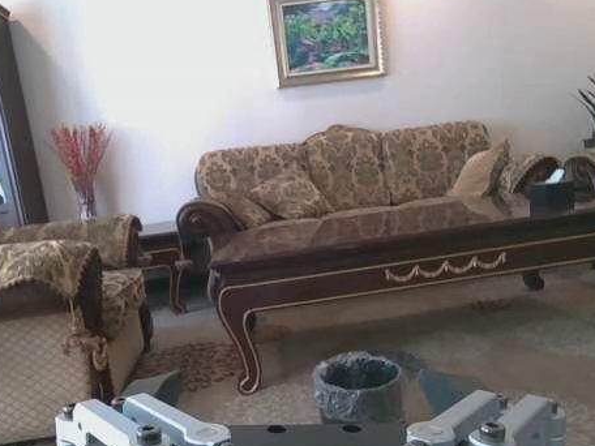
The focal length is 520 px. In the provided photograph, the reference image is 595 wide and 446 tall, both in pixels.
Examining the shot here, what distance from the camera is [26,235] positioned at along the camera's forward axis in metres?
2.190

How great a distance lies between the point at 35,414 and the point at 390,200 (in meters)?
2.660

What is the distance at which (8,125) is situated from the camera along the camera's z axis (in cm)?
324.5

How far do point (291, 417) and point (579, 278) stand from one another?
1.986m

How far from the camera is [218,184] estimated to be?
3.461 meters

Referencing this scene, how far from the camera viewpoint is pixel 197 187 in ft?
11.547

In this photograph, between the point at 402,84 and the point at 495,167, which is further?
the point at 402,84

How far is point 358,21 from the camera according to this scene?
149.60 inches

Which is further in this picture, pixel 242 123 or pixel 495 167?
pixel 242 123

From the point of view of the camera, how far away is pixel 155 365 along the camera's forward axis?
2225 millimetres

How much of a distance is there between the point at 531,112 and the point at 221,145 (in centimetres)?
234.7

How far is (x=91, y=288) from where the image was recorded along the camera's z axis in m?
1.616

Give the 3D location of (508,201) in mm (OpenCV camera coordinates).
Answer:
(992, -99, 2477)

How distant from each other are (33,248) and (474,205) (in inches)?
74.10

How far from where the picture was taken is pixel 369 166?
361.4 centimetres

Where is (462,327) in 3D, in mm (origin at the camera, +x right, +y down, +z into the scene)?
(726, 464, 2265)

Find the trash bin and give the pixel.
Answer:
(359, 389)

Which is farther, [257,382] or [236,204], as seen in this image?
[236,204]
